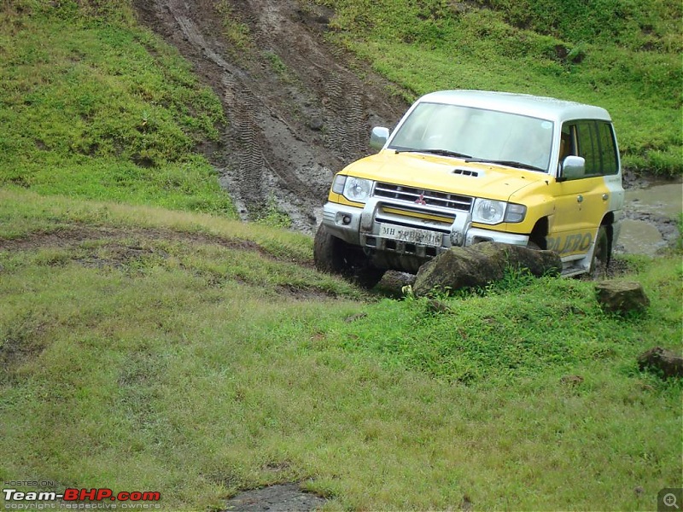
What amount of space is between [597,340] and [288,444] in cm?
367

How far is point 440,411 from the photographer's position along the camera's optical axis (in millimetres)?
11828

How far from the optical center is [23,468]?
10.3 m

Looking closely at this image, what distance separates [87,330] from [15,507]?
4.61 metres

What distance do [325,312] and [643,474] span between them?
5809 millimetres

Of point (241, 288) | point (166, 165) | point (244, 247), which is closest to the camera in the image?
point (241, 288)

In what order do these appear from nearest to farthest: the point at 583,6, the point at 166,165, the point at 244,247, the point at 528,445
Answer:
the point at 528,445
the point at 244,247
the point at 166,165
the point at 583,6

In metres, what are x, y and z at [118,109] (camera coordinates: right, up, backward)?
(-3.83, 2.51, -31.97)

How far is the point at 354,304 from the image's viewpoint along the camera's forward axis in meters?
17.2

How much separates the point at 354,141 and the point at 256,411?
2310 centimetres

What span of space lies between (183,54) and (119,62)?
2.67 metres

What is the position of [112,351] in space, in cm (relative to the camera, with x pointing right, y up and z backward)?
(-165, -69, -1341)

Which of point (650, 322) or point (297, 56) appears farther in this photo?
point (297, 56)

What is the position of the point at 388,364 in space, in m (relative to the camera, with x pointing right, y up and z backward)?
(0.33, -0.77, -13.17)

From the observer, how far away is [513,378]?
1274 cm

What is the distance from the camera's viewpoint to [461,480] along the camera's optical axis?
10102 millimetres

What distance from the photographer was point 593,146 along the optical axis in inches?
834

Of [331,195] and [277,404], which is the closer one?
[277,404]

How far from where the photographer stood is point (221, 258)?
1902 cm

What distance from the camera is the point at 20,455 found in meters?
10.6

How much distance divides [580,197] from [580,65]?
1000 inches

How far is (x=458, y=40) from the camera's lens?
149ft
